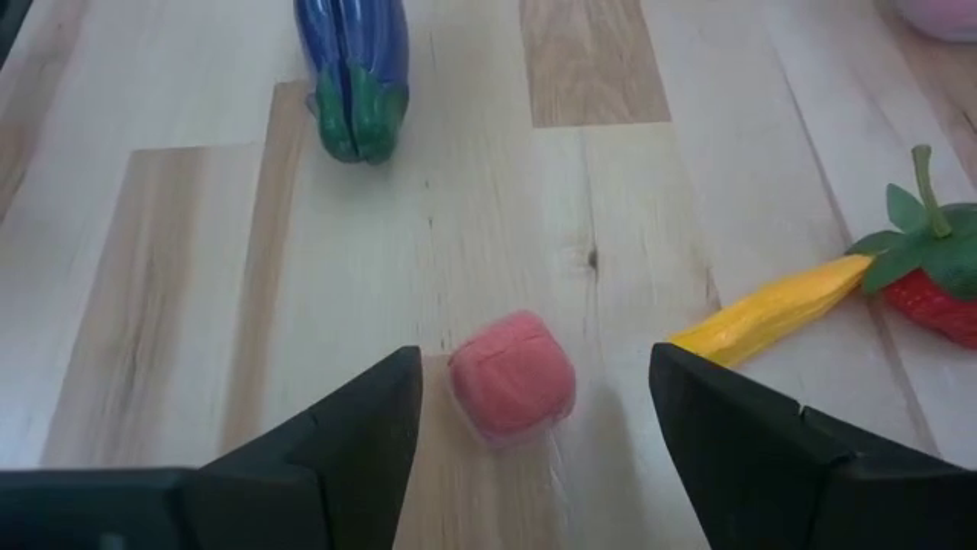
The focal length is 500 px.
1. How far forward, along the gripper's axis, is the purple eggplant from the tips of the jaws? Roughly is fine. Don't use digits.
two inches
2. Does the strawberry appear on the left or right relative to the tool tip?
right
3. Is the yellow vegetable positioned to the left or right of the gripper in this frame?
right
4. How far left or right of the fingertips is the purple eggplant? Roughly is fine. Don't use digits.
left by two inches
